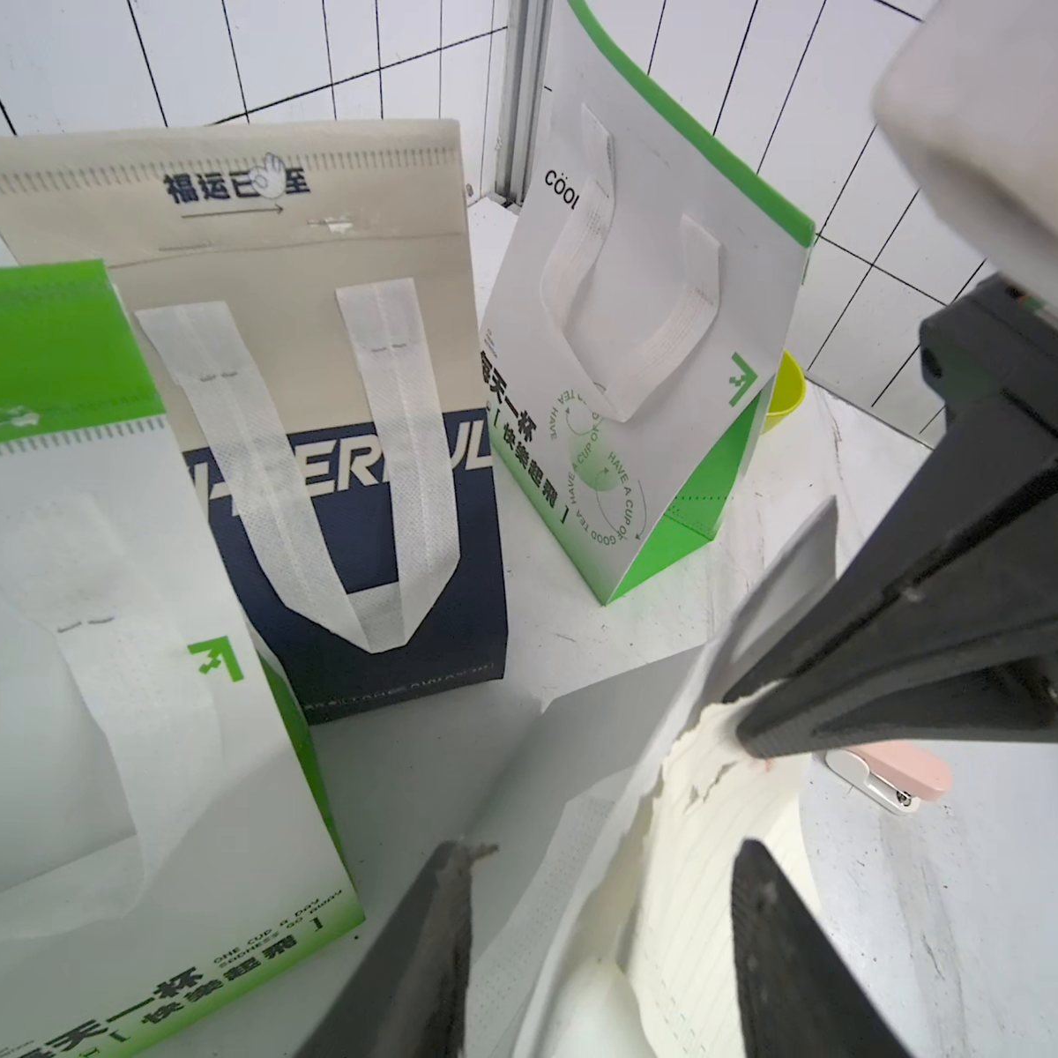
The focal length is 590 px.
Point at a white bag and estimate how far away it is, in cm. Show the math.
Pixel: (657, 251)
Opposite edges: (583, 575), (685, 113)
Span in pixels = √((685 - 583)² + (575 - 113)²) = 473 px
Real span ≈ 25.5 cm
Distance = focal length · real span / span in pixels = 590 · 25.5 / 473 = 31.8 cm
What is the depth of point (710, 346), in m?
0.30
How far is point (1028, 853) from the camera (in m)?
0.39
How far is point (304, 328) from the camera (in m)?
0.20
